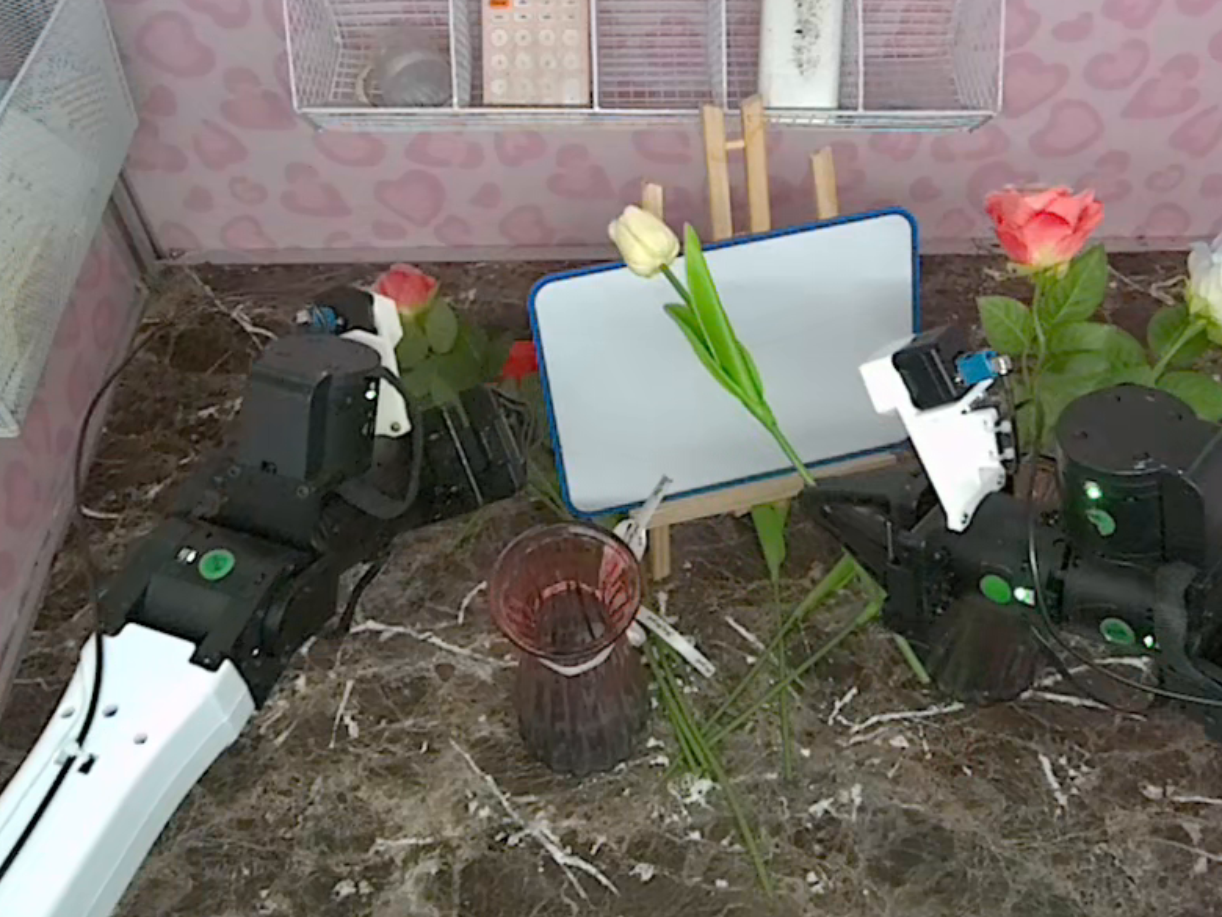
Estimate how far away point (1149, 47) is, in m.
1.094
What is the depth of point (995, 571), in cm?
55.5
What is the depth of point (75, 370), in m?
1.155
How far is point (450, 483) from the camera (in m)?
0.669
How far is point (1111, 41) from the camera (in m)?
1.087
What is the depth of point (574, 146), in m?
1.178
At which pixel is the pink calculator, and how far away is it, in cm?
(536, 10), 95.6 cm
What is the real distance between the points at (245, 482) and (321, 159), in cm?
68.8
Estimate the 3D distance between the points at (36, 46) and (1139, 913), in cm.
98.8
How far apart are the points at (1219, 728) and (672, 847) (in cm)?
47.5
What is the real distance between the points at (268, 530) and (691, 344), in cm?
25.5
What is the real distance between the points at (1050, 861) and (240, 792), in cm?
59.6
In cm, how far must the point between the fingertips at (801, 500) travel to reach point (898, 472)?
6.5
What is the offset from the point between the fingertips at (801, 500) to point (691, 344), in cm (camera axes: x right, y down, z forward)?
-6.0, -8.7, 2.9
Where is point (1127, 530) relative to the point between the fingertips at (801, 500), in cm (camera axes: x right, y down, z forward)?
11.3, -0.9, -16.6
